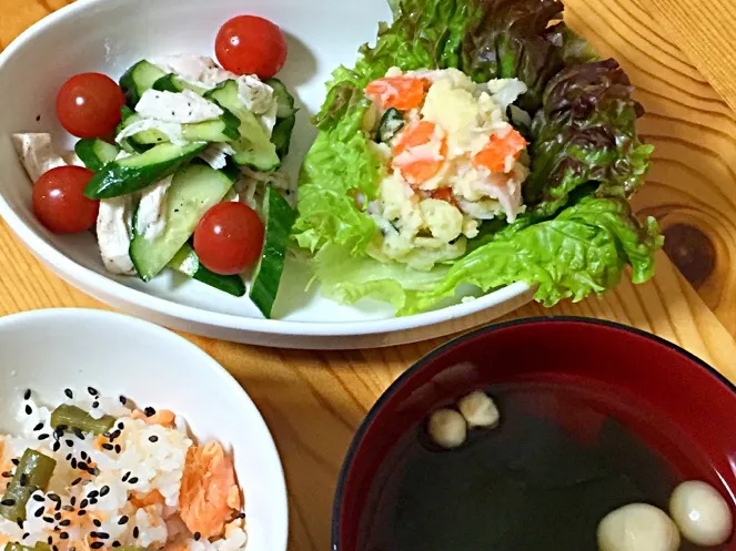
Looking through the camera, the sliced cucumber at (272, 250) is about 47.2 centimeters away.
